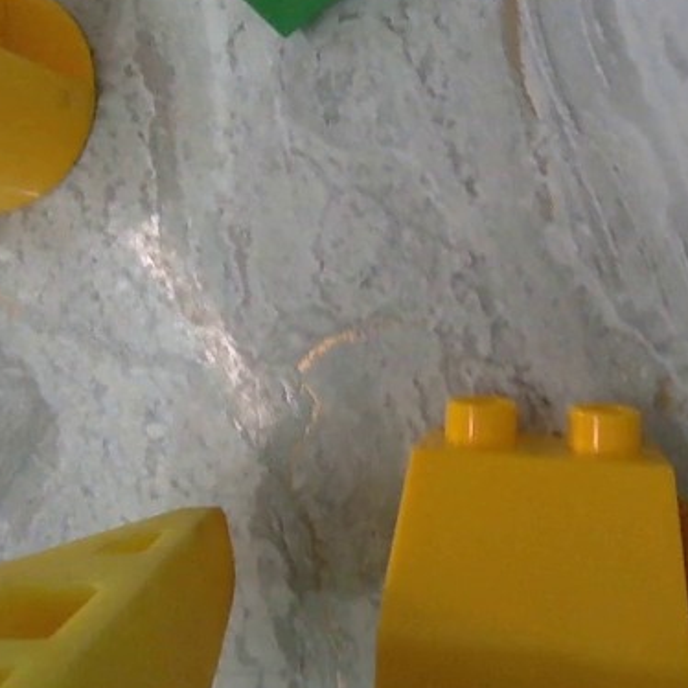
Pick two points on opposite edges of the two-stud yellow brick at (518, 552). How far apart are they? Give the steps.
Physical size ≈ 3.2 cm
Edges: (390, 552), (683, 552)
Apparent size = 683 - 390 = 293 px
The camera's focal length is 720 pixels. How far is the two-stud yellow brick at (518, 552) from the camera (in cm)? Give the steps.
Distance from the camera = focal length * physical size / apparent size = 720 * 3.2 / 293 = 7.9 cm
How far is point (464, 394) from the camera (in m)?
0.104
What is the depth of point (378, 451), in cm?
10.5
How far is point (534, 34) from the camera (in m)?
0.104
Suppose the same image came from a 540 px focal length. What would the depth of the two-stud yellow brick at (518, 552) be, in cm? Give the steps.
Distance from the camera = focal length * physical size / apparent size = 540 * 3.2 / 293 = 5.9 cm
